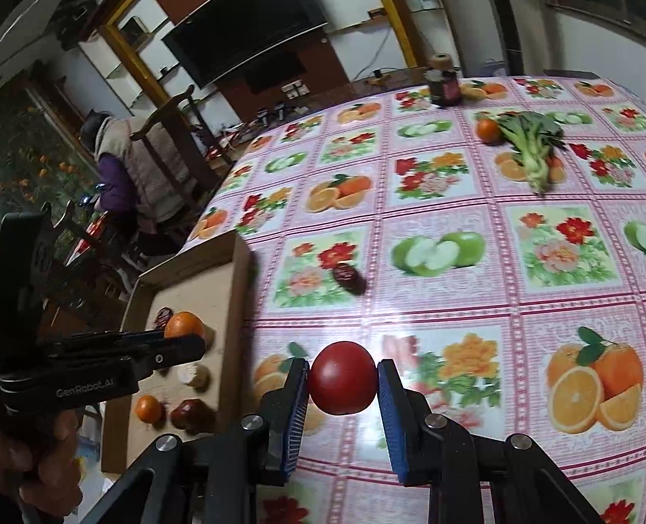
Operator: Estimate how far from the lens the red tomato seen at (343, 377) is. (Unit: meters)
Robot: About 0.108 m.
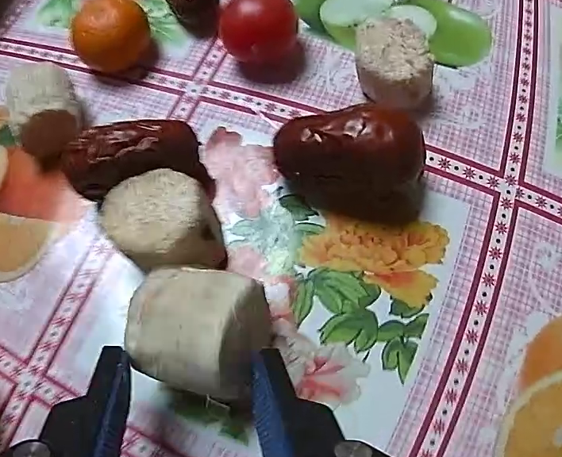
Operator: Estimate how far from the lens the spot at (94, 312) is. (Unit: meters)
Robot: About 0.150 m.
